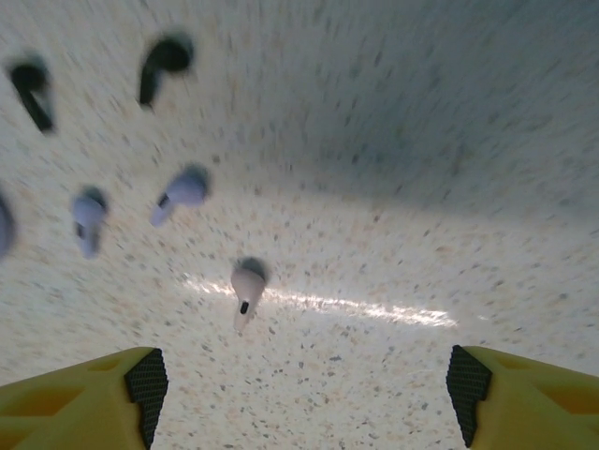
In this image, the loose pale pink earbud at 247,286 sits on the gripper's left.
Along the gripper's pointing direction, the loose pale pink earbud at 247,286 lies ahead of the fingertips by 7 centimeters.
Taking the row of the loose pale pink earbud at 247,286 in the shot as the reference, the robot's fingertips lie below it.
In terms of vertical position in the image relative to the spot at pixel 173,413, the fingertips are further up.
